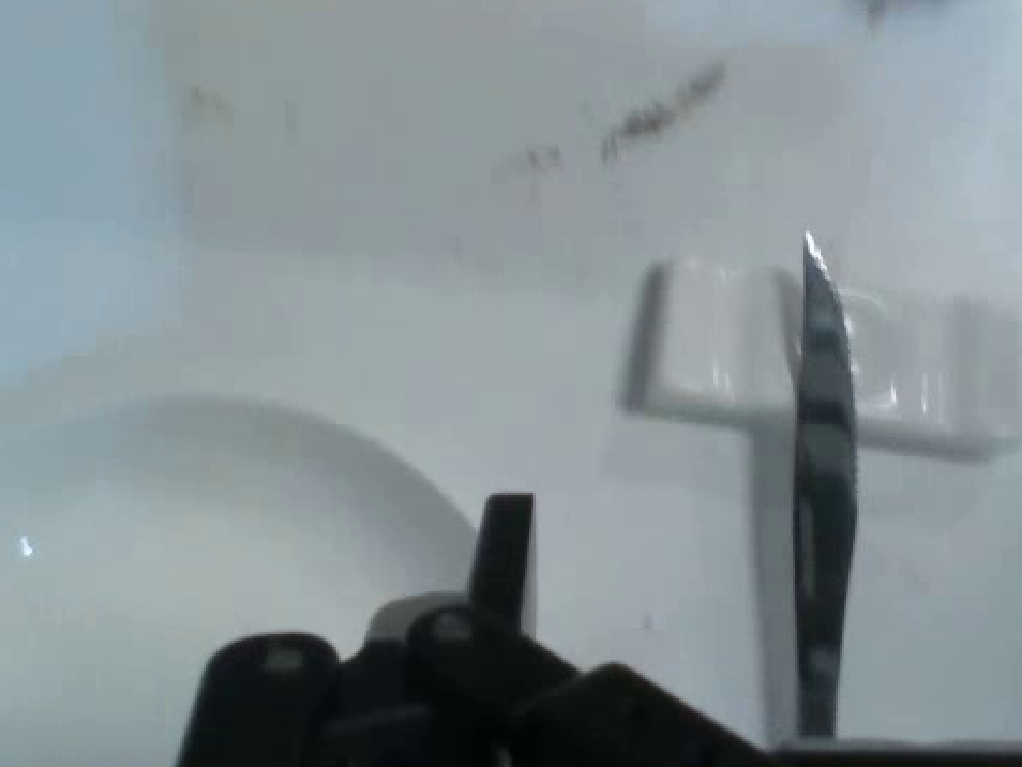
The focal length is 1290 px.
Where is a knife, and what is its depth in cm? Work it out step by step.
Location: (821, 453)
Opposite edges: (793, 486), (855, 486)
Size in pixels = 855 - 793 = 62 px
True size ≈ 1.6 cm
Depth = focal length · true size / size in pixels = 1290 · 1.6 / 62 = 33.3 cm
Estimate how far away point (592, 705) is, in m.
0.111
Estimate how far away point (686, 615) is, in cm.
34.1
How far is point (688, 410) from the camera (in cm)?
34.5
